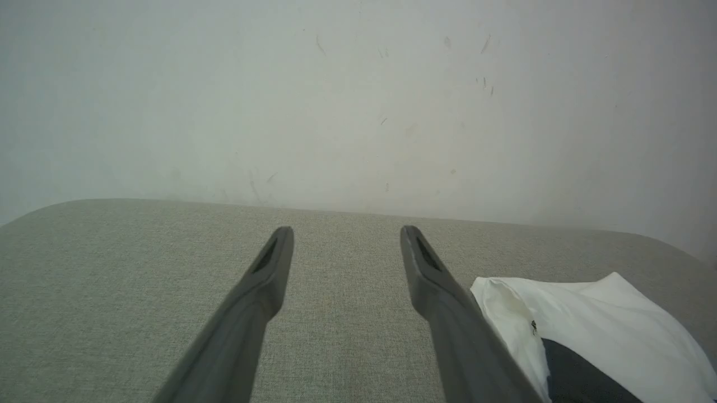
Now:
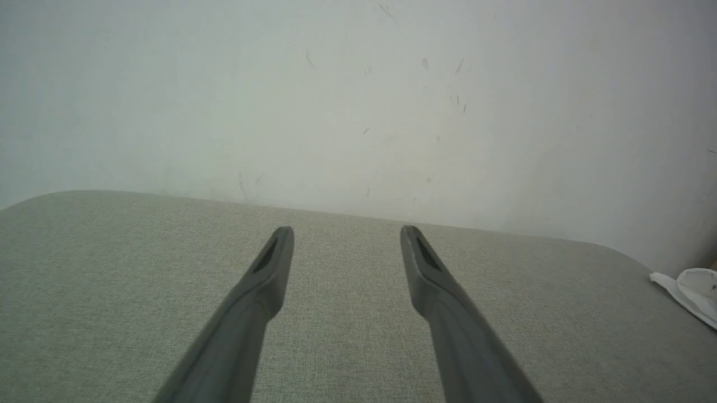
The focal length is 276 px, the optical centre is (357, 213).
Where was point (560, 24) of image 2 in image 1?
out of view
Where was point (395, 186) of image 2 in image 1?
[416, 180]
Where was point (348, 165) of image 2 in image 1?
[365, 159]
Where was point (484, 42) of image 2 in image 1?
[512, 15]
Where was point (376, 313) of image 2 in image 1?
[415, 333]
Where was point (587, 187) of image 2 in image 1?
[625, 173]
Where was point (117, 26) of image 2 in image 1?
[113, 22]
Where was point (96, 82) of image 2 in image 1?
[95, 84]
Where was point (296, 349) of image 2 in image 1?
[327, 384]
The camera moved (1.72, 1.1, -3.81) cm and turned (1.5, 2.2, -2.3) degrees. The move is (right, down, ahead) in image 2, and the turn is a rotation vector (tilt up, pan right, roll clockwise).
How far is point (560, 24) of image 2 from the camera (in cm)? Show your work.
Match in image 1: out of view, so can't triangulate
Depth by eye ≈ 46.6 cm
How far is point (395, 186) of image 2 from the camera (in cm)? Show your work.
Match in image 1: (416, 180)
Lens distortion: small
With the camera's turn undone = (416, 180) rotated by (-1.5, -2.2, 2.3) degrees = (406, 190)
Disparity in x = 406 - 395 = 11 px
Pixels from centre = 406 - 357 = 49 px
Depth = (focal length · move right - pixels from centre · move ahead) / disparity = (276 · 1.72 - 49 · (-3.81)) / 11 = (474.72 - (-186.69)) / 11 = 661.41 / 11 = 60.1 cm
